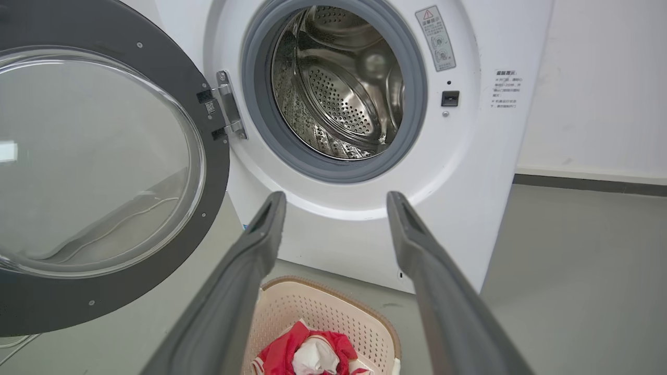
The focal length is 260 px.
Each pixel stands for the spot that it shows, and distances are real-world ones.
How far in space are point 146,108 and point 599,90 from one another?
113.7 centimetres

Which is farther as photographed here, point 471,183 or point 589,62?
point 589,62

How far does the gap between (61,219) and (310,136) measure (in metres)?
0.575

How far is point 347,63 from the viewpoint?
767mm

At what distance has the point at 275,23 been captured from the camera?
41.8cm

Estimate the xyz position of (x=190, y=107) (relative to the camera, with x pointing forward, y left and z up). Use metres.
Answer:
(0.461, 0.254, 0.143)

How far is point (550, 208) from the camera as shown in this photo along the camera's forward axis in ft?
2.706

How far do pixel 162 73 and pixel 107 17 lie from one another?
0.096m

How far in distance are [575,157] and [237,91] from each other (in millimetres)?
1047

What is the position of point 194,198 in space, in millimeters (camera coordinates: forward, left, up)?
(504, 270, -24)

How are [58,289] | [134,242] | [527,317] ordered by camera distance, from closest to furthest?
[58,289] → [134,242] → [527,317]

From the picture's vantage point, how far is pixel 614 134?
0.750m

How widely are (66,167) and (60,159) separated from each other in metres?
0.014

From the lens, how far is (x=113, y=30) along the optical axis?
14.10 inches

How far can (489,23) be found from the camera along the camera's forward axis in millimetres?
295

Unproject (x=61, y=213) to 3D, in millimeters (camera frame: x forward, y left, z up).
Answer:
(369, 406, -41)

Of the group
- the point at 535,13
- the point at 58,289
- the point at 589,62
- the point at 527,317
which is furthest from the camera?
the point at 589,62

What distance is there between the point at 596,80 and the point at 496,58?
702mm

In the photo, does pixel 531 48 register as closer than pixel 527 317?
Yes

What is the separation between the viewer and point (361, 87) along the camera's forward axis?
31.19 inches

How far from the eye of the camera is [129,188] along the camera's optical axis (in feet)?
1.407

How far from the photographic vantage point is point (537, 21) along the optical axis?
0.276 meters

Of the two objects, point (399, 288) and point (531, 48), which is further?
point (399, 288)
